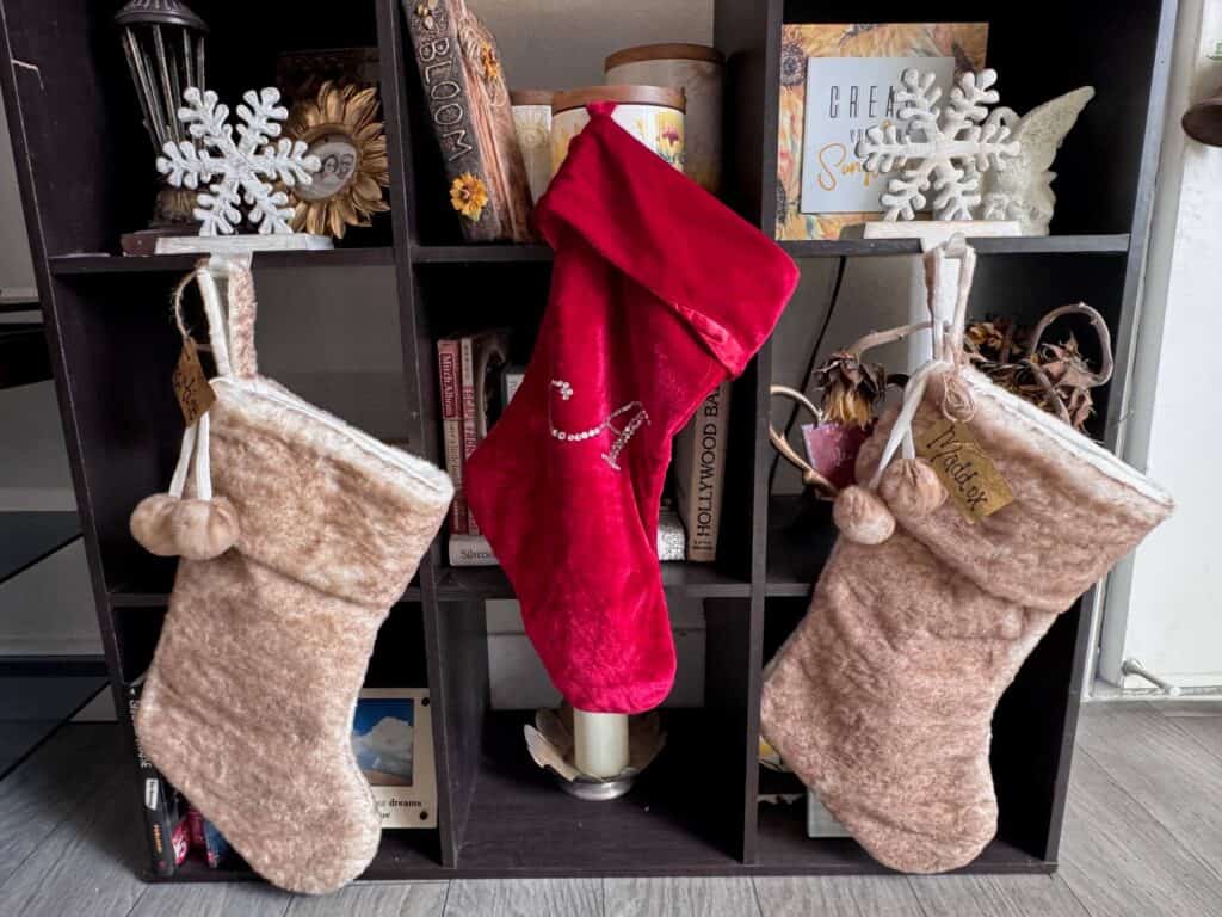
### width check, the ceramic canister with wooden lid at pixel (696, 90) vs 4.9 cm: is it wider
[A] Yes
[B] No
[A] Yes

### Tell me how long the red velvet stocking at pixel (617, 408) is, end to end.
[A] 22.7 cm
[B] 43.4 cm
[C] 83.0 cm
[B] 43.4 cm

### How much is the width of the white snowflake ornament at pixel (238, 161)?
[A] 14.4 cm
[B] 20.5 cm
[A] 14.4 cm

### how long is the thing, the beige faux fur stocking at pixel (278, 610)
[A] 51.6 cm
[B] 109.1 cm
[A] 51.6 cm

